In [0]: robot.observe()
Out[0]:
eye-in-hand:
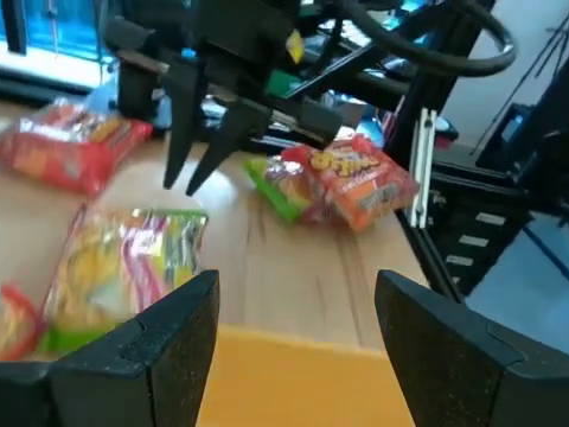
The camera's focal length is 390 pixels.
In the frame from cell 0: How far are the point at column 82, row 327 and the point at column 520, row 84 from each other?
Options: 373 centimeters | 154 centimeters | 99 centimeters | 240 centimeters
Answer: 373 centimeters
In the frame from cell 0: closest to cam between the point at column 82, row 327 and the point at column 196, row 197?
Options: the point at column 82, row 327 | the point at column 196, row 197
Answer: the point at column 82, row 327
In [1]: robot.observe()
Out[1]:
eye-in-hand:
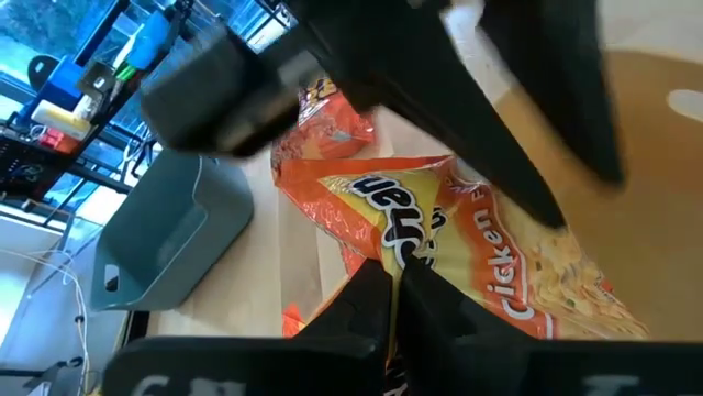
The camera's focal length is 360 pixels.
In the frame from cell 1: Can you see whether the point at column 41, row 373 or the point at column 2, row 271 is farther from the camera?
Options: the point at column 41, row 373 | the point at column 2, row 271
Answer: the point at column 2, row 271
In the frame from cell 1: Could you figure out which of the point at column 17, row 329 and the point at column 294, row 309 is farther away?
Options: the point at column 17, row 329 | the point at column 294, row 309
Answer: the point at column 17, row 329
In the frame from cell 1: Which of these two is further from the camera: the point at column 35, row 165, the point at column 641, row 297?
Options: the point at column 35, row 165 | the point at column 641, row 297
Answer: the point at column 35, row 165
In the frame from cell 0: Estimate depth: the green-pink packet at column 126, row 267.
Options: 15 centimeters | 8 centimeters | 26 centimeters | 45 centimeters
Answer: 26 centimeters
